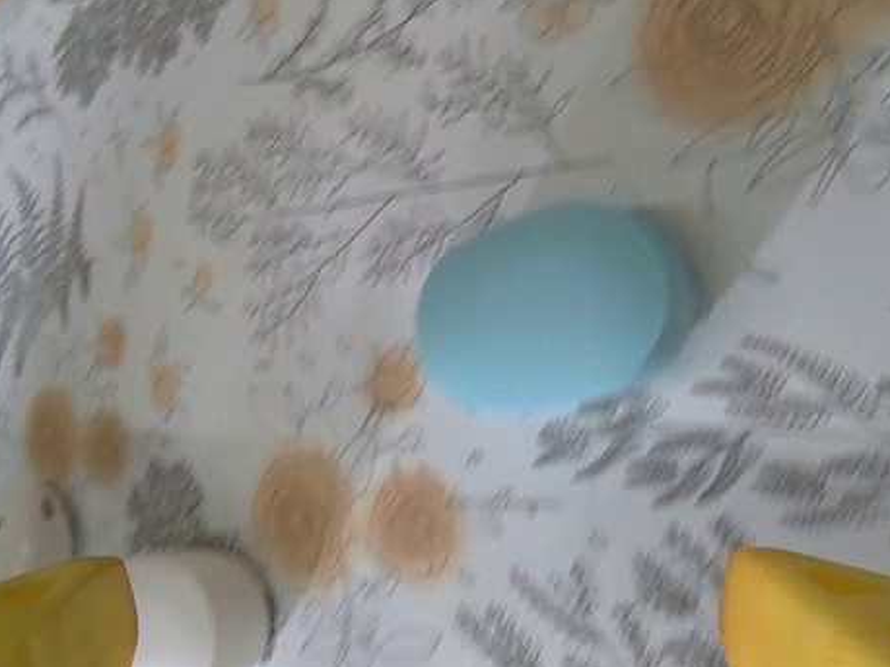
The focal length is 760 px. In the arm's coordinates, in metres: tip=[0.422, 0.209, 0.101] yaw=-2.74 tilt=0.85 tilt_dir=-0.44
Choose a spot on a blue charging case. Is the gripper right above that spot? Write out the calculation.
Blue charging case: pixel (554, 310)
Going straight down, the gripper lands at: (670, 516)
Gap right in the picture ~ -0.011 m
Gap up in the picture ~ 0.043 m
Picture right, in the arm's axes = (cos(yaw), sin(yaw)) = (cos(-2.74), sin(-2.74)) = (-0.920, -0.391)
Picture up, in the arm's axes = (-sin(yaw), cos(yaw)) = (0.391, -0.920)
Move = gap right * picture right + gap up * picture up = -0.011 * (-0.920, -0.391) + 0.043 * (0.391, -0.920) = (0.027, -0.035) m
Target = tip + move = (0.422, 0.209) + (0.027, -0.035) = (0.449, 0.174) m
Length of the move = sqrt(0.027**2 + (-0.035)**2) = 0.044 m
Lined up (within 0.02 m)? 0.044 >= 0.02, so no
